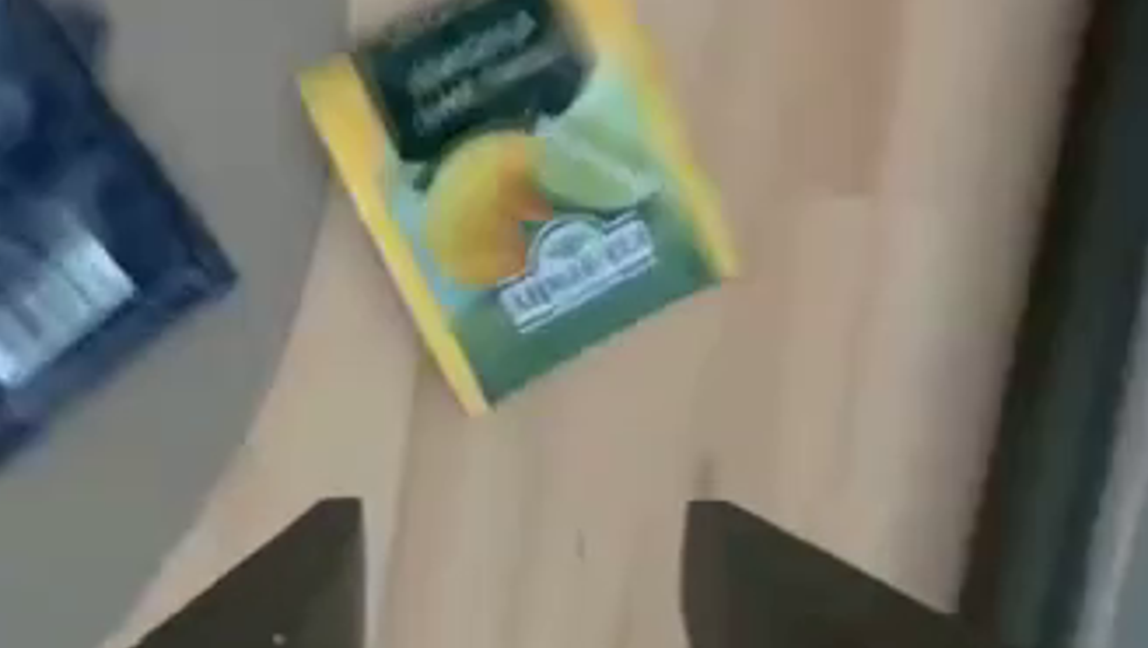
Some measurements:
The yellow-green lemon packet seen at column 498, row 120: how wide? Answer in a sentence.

The breadth of the yellow-green lemon packet seen at column 498, row 120 is about 6.5 cm.

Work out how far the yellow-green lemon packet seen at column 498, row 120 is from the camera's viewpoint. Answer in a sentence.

The estimated depth of the yellow-green lemon packet seen at column 498, row 120 from the camera is 22.0 cm.

